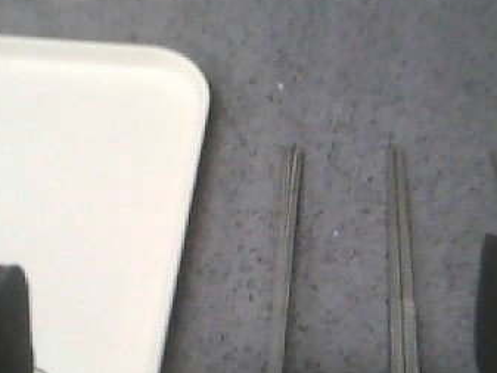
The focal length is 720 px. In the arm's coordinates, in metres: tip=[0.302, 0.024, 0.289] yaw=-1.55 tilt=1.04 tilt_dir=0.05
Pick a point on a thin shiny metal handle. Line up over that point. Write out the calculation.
Thin shiny metal handle: at (294, 157)
Spot straight below the gripper: below the picture
Error right in the picture ≈ 0.009 m
Error up in the picture ≈ 0.147 m
Picture right, in the arm's axes = (cos(yaw), sin(yaw)) = (cos(-1.55), sin(-1.55)) = (0.021, -1.000)
Picture up, in the arm's axes = (-sin(yaw), cos(yaw)) = (1.000, 0.021)
Move = error right * picture right + error up * picture up = 0.009 * (0.021, -1.000) + 0.147 * (1.000, 0.021) = (0.147, -0.006) m
New position = tip + move = (0.302, 0.024) + (0.147, -0.006) = (0.449, 0.018) m
Length of the move = sqrt(0.147^2 + (-0.006)^2) = 0.147 m
Lined up to begin with (within 0.02 m)? 0.147 >= 0.02, so no
